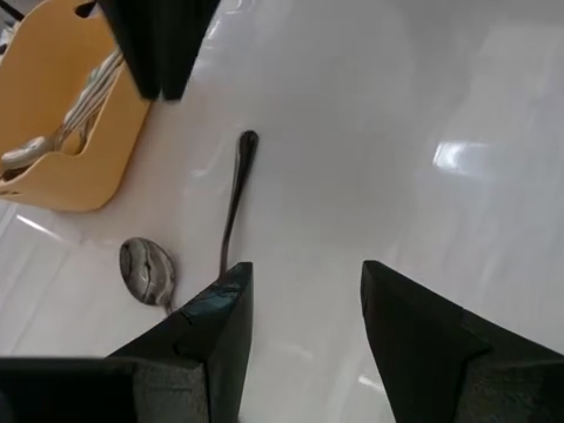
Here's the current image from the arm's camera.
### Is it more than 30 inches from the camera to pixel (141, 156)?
no

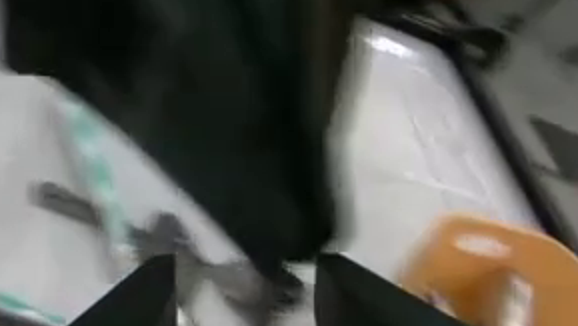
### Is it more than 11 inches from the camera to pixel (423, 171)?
yes

